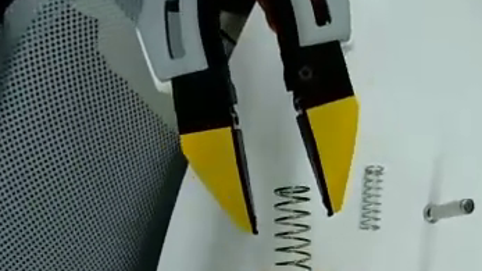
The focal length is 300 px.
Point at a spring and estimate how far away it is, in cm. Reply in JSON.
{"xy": [372, 181], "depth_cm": 23.8}
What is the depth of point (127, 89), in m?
0.21
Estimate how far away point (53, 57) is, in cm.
14.1
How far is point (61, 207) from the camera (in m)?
0.17
